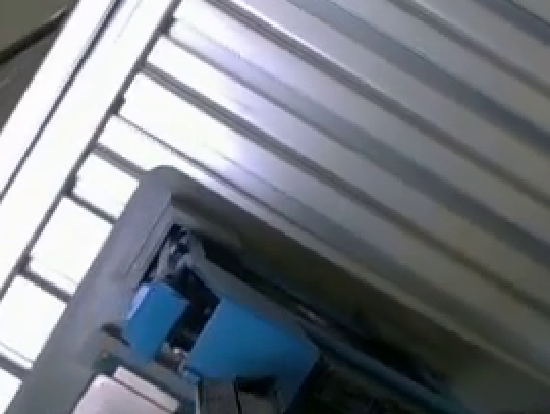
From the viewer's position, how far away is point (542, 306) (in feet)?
1.183

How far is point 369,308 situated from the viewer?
349 mm

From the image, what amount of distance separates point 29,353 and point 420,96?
19.9cm

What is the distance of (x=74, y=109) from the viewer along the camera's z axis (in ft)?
1.097

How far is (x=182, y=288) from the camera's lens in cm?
20.2

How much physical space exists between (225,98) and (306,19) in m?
0.048

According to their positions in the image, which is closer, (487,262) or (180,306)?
(180,306)

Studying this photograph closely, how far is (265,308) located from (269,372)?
18 millimetres

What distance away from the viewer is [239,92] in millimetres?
342

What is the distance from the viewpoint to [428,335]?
35.2 centimetres

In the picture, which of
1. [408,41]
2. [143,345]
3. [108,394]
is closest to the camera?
[143,345]

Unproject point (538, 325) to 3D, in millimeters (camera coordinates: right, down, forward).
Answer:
(110, 50, 361)

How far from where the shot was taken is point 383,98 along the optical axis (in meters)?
0.348

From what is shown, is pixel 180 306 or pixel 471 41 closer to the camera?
pixel 180 306

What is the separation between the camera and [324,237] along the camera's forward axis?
349mm

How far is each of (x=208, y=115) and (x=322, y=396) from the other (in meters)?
0.173

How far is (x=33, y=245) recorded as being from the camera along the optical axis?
0.337 meters

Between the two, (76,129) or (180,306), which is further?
(76,129)

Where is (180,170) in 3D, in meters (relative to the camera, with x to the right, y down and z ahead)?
(-0.041, -0.016, 0.341)

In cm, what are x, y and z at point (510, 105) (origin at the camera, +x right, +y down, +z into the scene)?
(9.8, -4.3, 35.2)

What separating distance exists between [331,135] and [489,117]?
0.220 feet

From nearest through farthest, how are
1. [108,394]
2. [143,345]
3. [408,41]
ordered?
[143,345] → [108,394] → [408,41]

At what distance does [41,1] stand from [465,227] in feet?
2.978
